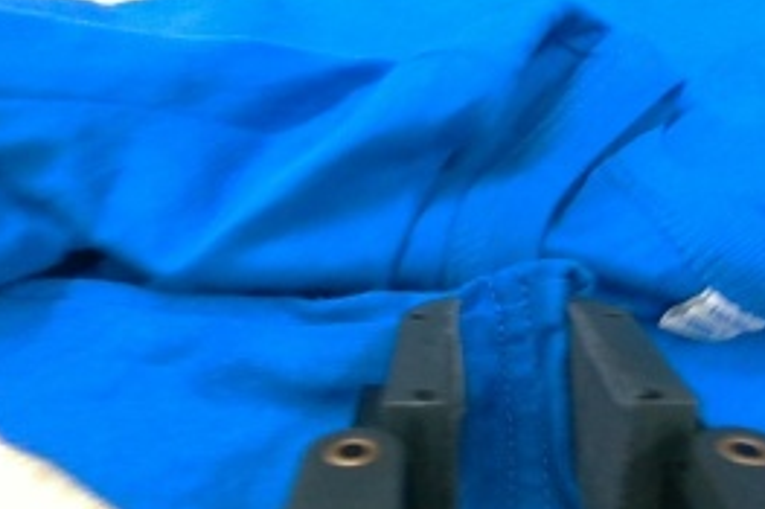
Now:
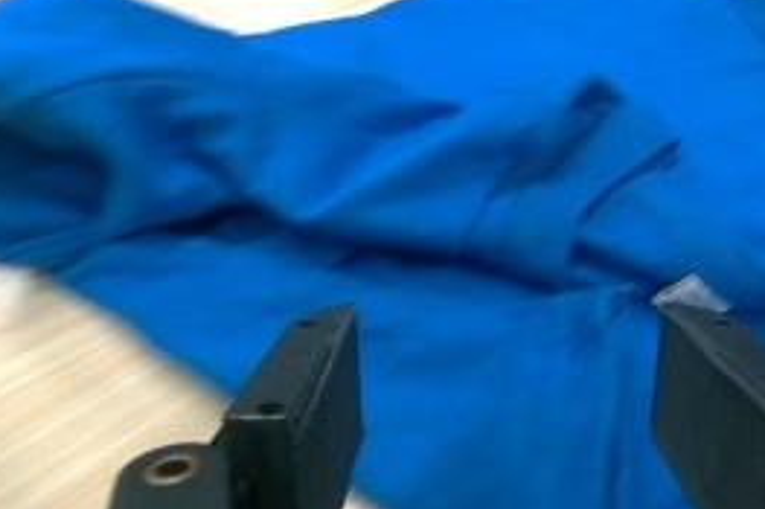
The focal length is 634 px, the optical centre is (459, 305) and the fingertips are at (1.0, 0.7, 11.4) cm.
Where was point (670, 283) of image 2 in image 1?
[682, 300]
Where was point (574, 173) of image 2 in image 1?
[542, 148]
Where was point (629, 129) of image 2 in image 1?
[617, 72]
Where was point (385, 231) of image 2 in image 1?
[282, 271]
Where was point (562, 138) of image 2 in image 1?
[524, 100]
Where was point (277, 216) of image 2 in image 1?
[137, 269]
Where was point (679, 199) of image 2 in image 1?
[683, 169]
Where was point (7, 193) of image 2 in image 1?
out of view
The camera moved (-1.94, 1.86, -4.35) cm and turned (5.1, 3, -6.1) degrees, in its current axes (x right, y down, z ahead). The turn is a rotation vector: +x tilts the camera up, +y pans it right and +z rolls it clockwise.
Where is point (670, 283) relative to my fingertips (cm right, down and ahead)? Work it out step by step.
Match in image 1: (682, 300)
Lens distortion: small
Corrected for the turn = (682, 300) rotated by (-5.1, -3, 6.1) degrees = (643, 378)
Disparity in y = 378 - 283 = 95 px
Pixels from centre = 378 - 305 = 73 px
Depth = (focal length * move down - pixels from centre * move ahead) / disparity = (634 * 1.86 - 73 * (-4.35)) / 95 = (1179.24 - (-317.55)) / 95 = 1496.79 / 95 = 15.8 cm
Right of the camera = (x - centre x) * depth / focal length = (670 - 459) * 15.8 / 634 = 5.3 cm
Down from the camera = (y - centre y) * depth / focal length = (283 - 305) * 15.8 / 634 = -0.5 cm
From the fingertips = (right, down, depth) - fingertips = (5.3, -0.5, 15.8) - (1.0, 0.7, 11.4) = (4.3, -1.2, 4.4) cm
Is that point where the fingertips would close? no
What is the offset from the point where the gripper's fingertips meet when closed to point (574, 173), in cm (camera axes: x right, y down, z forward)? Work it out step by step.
Match in image 1: (542, 148)
Lens distortion: small
Corrected for the turn = (542, 148) rotated by (-5.1, -3, 6.1) degrees = (520, 215)
Disparity in x = 520 - 574 = -54 px
Pixels from centre = 520 - 459 = 61 px
Depth = (focal length * move right - pixels from centre * move ahead) / disparity = (634 * (-1.94) - 61 * (-4.35)) / (-54) = (-1229.96 - (-265.35)) / (-54) = -964.61 / (-54) = 17.9 cm
Right of the camera = (x - centre x) * depth / focal length = (574 - 459) * 17.9 / 634 = 3.2 cm
Down from the camera = (y - centre y) * depth / focal length = (173 - 305) * 17.9 / 634 = -3.7 cm
From the fingertips = (right, down, depth) - fingertips = (3.2, -3.7, 17.9) - (1.0, 0.7, 11.4) = (2.2, -4.4, 6.5) cm
Is that point where the fingertips would close? no
